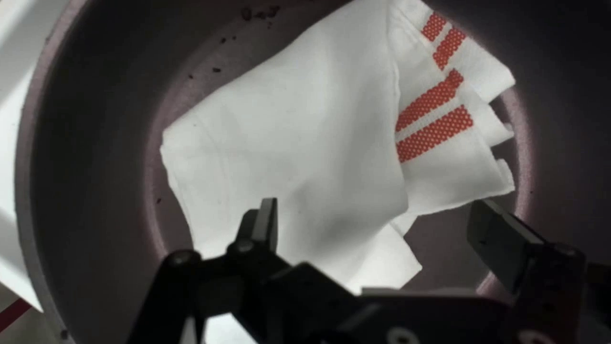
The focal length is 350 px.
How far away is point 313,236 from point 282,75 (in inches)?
3.60

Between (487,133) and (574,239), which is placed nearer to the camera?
(487,133)

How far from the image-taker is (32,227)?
17.4cm

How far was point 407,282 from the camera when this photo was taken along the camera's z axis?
0.761 ft

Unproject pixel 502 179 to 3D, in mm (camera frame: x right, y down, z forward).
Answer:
(92, 3, 165)

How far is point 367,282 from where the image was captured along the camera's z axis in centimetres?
21.8

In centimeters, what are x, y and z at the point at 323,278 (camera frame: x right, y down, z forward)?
(0.5, 2.8, 9.3)

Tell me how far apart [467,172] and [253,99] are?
115 millimetres

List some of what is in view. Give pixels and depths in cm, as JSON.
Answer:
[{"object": "white cloth", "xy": [286, 139], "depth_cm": 19.6}]

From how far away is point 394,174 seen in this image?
158 millimetres

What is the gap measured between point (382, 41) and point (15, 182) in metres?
0.188

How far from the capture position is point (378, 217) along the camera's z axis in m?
0.173

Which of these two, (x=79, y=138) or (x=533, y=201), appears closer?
(x=79, y=138)

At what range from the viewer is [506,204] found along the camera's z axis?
0.224m

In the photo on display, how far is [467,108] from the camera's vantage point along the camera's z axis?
155mm

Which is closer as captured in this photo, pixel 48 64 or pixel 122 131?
pixel 48 64

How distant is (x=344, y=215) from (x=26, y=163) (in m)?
0.159

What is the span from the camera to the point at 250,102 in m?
0.191
